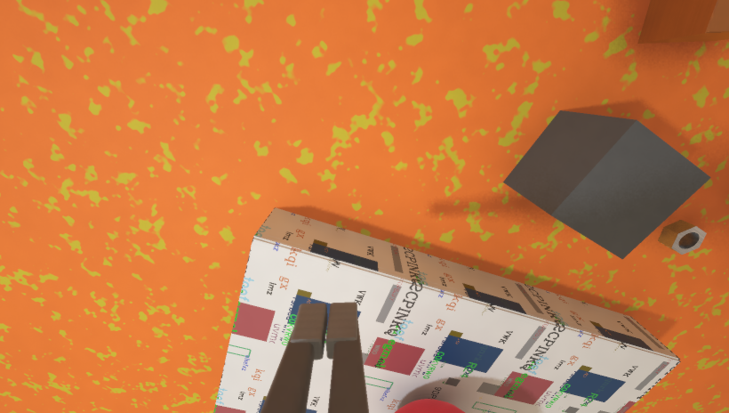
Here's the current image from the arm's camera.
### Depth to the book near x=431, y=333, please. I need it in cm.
15.0 centimetres.

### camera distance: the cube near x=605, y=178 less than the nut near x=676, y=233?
Yes.

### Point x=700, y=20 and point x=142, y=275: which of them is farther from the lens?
Point x=142, y=275.

